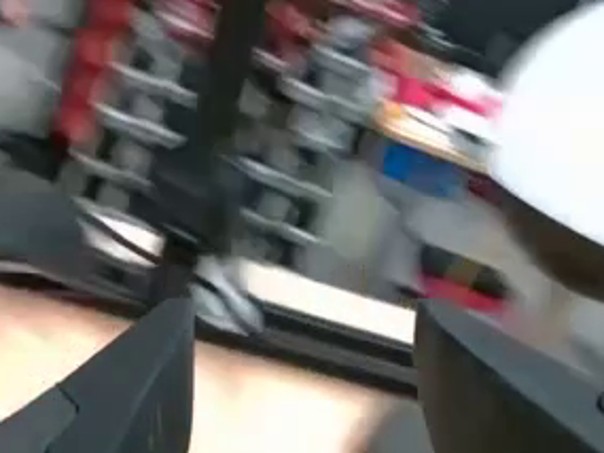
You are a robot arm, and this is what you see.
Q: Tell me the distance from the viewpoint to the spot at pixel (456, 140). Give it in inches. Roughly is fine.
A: 97 inches
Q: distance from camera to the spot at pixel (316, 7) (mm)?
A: 2101 millimeters
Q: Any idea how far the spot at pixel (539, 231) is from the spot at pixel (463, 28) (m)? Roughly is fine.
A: 3.92 meters
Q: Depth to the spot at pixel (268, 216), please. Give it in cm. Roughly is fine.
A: 232 centimeters
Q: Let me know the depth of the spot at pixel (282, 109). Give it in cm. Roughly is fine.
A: 223 centimeters
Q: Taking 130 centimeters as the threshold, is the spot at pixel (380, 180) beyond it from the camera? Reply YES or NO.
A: YES
